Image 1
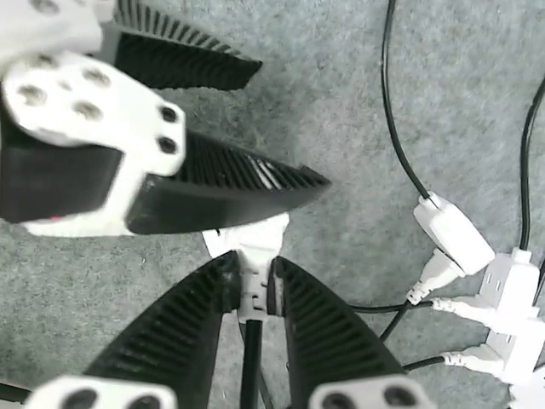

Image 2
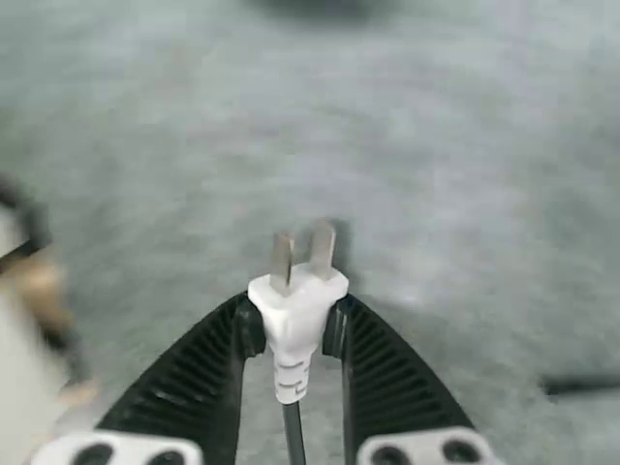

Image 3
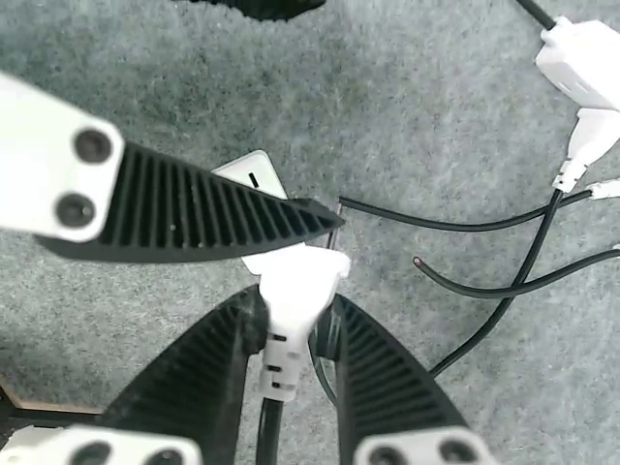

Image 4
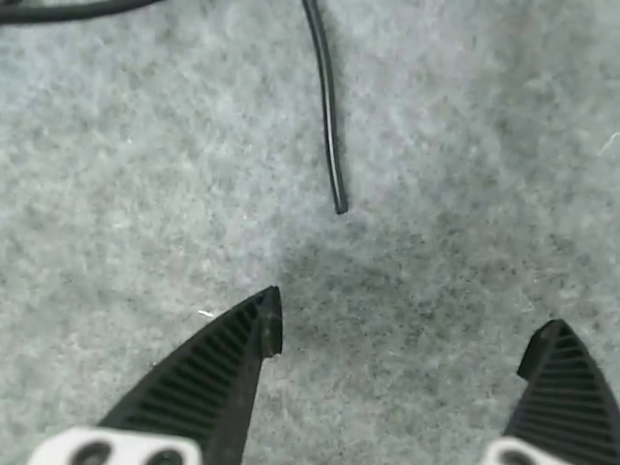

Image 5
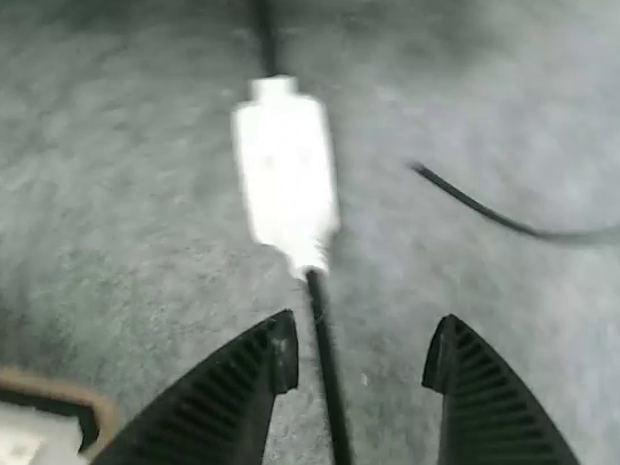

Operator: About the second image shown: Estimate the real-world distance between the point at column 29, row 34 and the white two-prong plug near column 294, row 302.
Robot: About 0.088 meters.
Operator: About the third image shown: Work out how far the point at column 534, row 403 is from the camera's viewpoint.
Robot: About 0.255 meters.
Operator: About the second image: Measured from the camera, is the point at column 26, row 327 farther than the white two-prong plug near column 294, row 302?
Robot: Yes.
